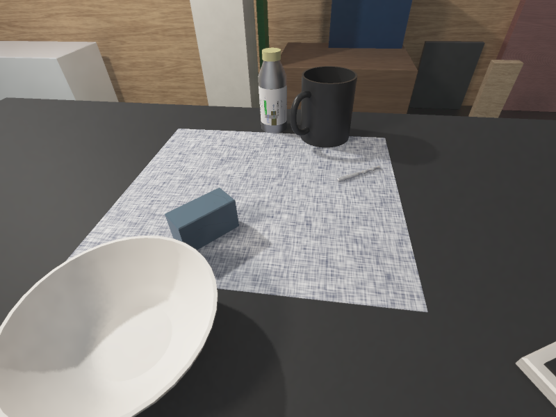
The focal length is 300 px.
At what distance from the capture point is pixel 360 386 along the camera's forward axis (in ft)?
0.775

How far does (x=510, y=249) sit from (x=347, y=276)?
188mm

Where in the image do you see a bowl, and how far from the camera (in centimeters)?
(107,330), 27.2 centimeters

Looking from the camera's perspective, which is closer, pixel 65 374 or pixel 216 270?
pixel 65 374

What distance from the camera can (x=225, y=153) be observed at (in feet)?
1.652

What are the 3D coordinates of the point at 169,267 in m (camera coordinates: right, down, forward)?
(-0.106, 0.057, 0.296)

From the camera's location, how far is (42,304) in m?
0.254

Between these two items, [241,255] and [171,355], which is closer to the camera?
[171,355]

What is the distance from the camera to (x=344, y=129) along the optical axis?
1.637 ft

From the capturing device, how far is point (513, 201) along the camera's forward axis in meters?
0.396

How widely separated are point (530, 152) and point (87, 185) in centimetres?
68.3

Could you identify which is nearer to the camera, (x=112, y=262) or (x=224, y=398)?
(x=224, y=398)

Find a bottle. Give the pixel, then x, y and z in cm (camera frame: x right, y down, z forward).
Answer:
(272, 92), at (-0.9, -19.3, 50.6)

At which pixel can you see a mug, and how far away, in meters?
(324, 105), 0.464 meters

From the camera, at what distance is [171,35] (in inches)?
91.89

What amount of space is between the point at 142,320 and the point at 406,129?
0.514 metres

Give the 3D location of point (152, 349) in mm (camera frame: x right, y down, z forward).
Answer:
(-106, 120, 258)

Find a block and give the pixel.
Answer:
(203, 219)

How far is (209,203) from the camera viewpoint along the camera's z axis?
1.115 feet

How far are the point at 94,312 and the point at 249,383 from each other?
0.516 ft

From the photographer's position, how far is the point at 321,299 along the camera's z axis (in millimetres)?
293
